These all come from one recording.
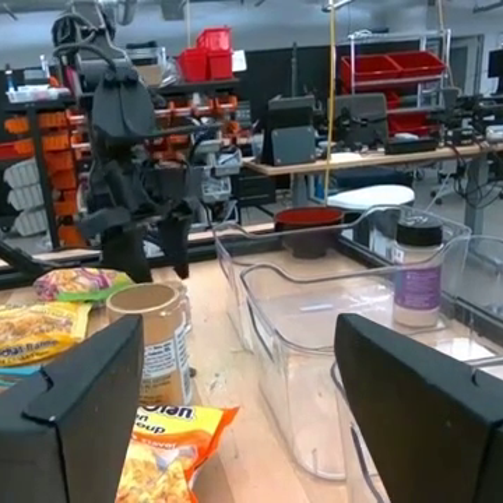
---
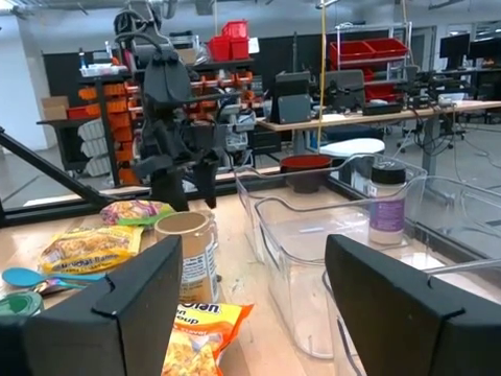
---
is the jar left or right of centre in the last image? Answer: right
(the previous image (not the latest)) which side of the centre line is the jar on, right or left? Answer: right
